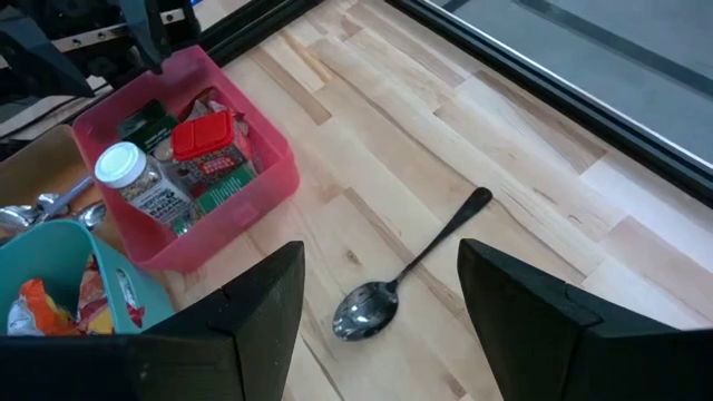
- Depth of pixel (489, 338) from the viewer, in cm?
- 9.7 centimeters
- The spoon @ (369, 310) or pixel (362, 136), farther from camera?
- pixel (362, 136)
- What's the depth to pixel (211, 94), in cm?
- 48.6 centimeters
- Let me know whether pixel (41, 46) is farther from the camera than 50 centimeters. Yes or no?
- no
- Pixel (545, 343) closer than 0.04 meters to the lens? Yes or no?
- no
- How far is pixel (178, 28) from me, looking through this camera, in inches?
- 14.0 inches
